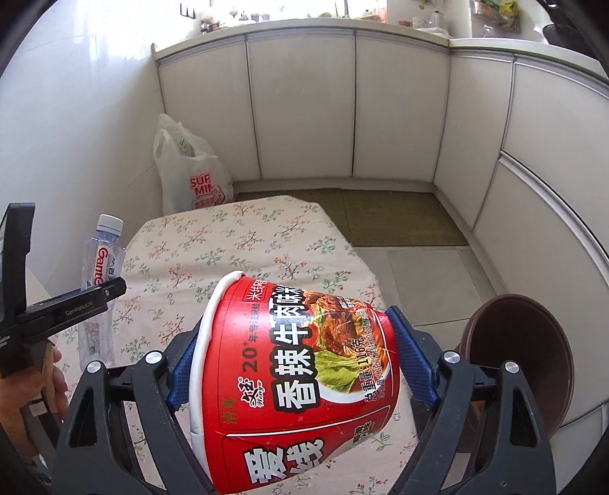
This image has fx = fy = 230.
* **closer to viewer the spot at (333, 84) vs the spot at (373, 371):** The spot at (373, 371).
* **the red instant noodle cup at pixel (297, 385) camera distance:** 0.073 m.
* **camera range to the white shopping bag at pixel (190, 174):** 0.772 m.
